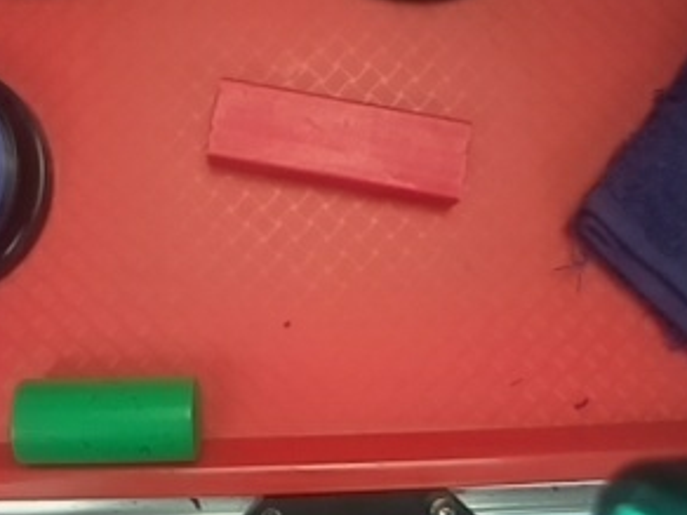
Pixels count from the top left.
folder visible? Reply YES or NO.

NO

Using depth, how far is point (490, 483) from the red block at (342, 142)?

Roughly 13.2 centimetres in a straight line.

Point to a red tray.

(297, 316)

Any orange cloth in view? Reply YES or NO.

NO

Camera-to-point (243, 5) range?

That's 29.3 centimetres.

